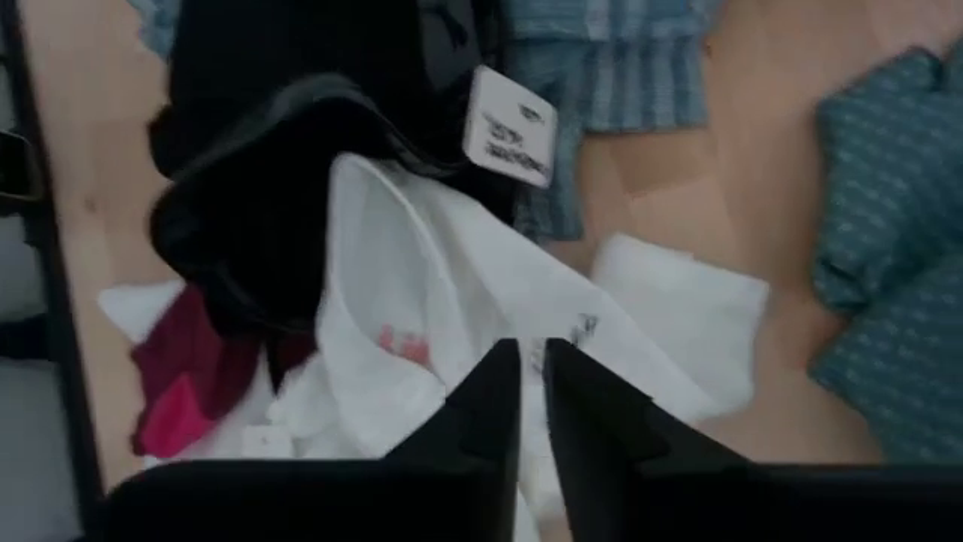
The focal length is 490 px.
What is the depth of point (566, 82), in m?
0.230
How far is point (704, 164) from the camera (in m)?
0.240
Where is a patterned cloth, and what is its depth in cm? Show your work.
Pixel: (888, 268)
Edge pixels: (887, 63), (887, 453)
Apparent span = 453 - 63 = 390 px
Physical span ~ 16.4 cm
Depth = focal length * physical span / apparent span = 490 * 16.4 / 390 = 20.6 cm
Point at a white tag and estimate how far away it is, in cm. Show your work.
Pixel: (509, 127)
Edge pixels: (504, 173), (519, 84)
Apparent span = sqrt((519 - 504)**2 + (173 - 84)**2) = 90 px
Physical span ~ 3.6 cm
Depth = focal length * physical span / apparent span = 490 * 3.6 / 90 = 19.6 cm
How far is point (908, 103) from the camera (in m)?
0.200
